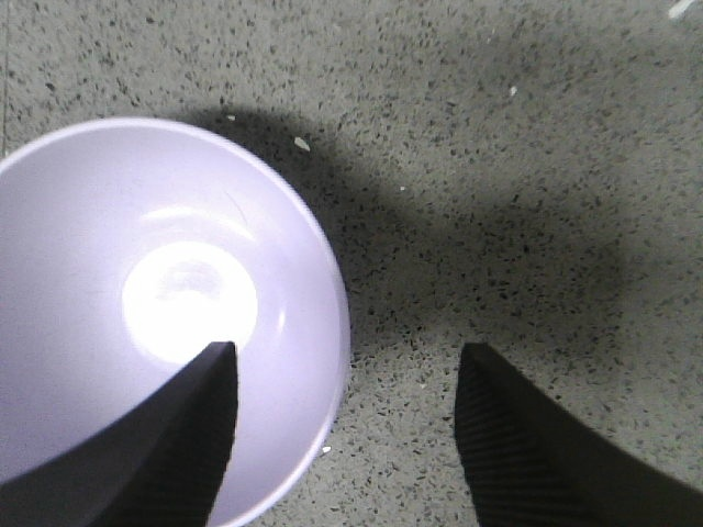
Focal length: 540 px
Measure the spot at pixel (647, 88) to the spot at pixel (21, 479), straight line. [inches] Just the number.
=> 9.6
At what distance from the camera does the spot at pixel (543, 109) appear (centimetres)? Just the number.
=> 22.6
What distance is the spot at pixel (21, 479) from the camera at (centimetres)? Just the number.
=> 6.7
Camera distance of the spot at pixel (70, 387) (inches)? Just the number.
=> 8.1
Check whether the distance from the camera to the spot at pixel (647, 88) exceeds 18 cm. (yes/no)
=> Yes.
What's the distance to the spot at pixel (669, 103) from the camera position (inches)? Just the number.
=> 8.8
